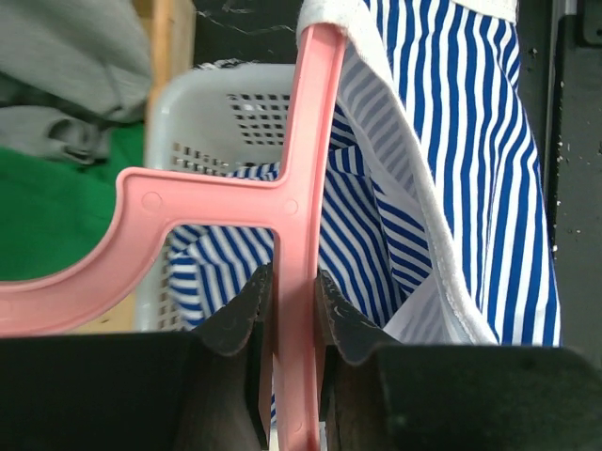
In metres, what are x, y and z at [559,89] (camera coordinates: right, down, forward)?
(0.247, -0.134, 0.348)

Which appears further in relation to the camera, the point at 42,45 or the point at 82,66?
the point at 82,66

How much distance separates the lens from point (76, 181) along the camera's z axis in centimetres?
21.7

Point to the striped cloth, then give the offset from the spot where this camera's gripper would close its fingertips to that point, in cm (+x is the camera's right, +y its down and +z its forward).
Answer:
[470,141], offset (7.9, -5.9, 1.8)

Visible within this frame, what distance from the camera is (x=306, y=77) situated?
131mm

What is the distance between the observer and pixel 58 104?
30.8cm

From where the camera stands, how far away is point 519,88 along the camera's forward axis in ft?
1.163

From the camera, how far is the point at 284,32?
0.366 m

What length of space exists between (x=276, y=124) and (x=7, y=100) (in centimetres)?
22.8

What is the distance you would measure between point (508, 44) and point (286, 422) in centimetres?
19.7

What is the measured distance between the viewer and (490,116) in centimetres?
17.3

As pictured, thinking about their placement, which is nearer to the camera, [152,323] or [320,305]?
[320,305]

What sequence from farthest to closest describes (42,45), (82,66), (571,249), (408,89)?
1. (571,249)
2. (82,66)
3. (42,45)
4. (408,89)

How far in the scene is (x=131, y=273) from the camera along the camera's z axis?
11.3cm

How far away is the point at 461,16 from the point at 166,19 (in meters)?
0.263

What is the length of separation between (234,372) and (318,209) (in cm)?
8.8

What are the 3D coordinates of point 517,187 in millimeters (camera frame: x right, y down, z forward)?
(105, -20, 177)

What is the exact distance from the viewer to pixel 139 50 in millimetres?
298
